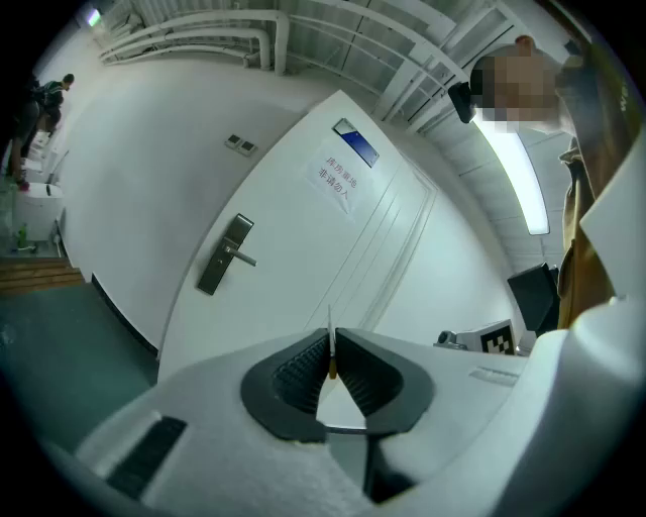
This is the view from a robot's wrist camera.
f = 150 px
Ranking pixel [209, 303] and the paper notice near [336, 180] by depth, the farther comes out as the paper notice near [336, 180].
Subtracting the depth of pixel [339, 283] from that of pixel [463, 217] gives 30 centimetres.
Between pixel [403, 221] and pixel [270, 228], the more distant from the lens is pixel [403, 221].
